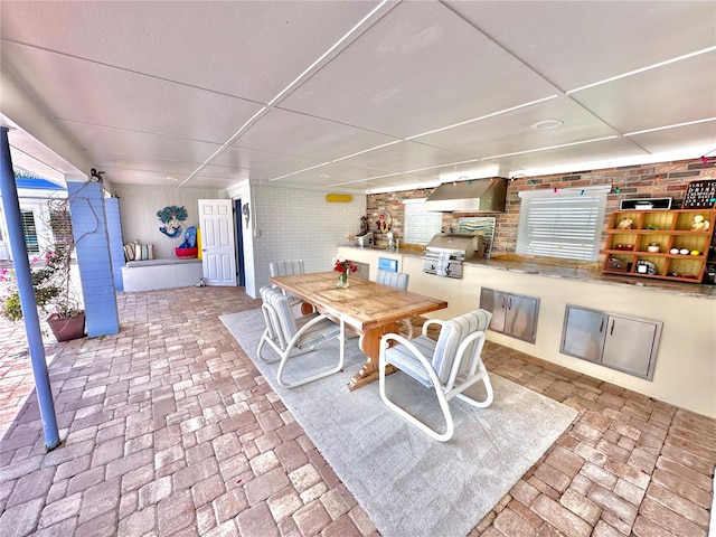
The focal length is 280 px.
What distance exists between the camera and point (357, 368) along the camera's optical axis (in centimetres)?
288

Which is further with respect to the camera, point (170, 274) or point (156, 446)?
point (170, 274)

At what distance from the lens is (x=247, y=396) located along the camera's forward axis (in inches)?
93.9

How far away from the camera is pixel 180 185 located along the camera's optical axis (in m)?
5.93

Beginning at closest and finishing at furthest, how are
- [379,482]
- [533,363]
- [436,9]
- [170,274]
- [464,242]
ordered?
[436,9]
[379,482]
[533,363]
[464,242]
[170,274]

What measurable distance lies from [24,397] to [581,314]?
508 centimetres

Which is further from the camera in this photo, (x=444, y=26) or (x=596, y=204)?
(x=596, y=204)

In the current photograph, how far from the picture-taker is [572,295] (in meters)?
2.87

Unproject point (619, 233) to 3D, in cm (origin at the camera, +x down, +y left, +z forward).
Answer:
(-38, -279, 298)

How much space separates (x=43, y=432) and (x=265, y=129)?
2.71 m

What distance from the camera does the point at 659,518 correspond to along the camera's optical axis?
147 centimetres

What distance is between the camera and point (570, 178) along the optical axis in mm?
3453

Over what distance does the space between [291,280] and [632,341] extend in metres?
3.56

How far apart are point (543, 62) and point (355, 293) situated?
2288mm

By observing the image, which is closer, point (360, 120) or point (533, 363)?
point (360, 120)

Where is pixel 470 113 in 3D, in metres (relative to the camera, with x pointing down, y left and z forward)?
(-1.01, -0.73, 1.82)

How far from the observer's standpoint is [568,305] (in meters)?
2.89

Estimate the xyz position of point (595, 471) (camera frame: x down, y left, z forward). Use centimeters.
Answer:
(126, -148, 174)

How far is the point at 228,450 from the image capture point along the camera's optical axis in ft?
6.03

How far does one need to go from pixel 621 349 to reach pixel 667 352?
29 cm

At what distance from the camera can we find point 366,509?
1.48 m

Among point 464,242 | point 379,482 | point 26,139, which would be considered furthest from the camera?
point 464,242

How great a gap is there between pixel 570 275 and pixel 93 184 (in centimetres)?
550
